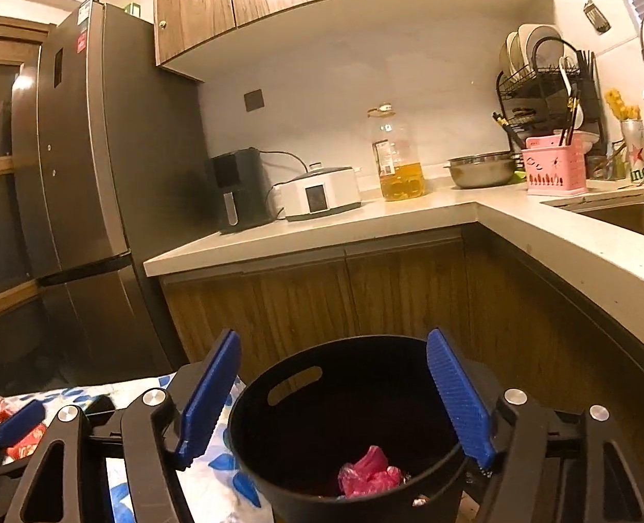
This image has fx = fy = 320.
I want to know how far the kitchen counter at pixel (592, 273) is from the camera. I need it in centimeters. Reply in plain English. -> The kitchen counter at pixel (592, 273) appears at a camera distance of 21.4 cm.
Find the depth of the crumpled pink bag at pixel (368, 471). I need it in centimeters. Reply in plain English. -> The depth of the crumpled pink bag at pixel (368, 471) is 33.2 cm.
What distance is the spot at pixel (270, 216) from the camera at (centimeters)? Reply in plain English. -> Seen from the camera, the spot at pixel (270, 216) lies at a depth of 122.0 cm.
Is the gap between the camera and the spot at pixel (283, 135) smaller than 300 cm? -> Yes.
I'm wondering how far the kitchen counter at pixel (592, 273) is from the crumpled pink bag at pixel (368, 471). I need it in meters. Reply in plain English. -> Measured in 3D, the distance from the crumpled pink bag at pixel (368, 471) to the kitchen counter at pixel (592, 273) is 0.337 m.
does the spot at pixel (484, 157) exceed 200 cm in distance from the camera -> No.
